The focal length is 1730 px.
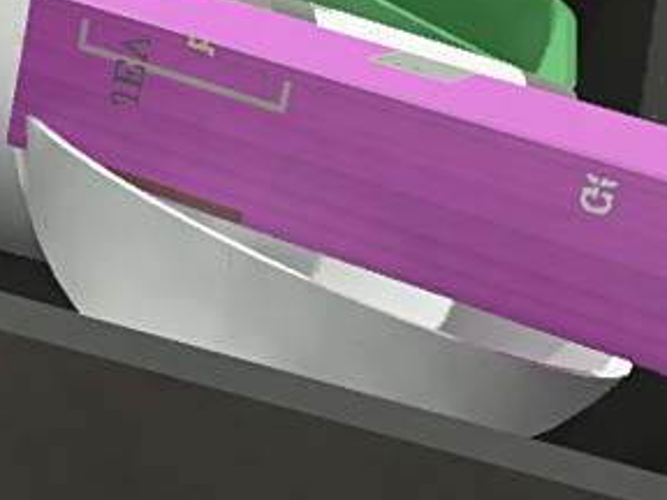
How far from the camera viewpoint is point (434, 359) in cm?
35.8

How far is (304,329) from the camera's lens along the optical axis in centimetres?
35.3

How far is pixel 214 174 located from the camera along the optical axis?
0.370 m

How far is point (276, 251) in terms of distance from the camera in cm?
49.6

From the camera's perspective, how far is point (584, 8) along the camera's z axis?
0.657 metres

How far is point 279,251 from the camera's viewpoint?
1.627 ft
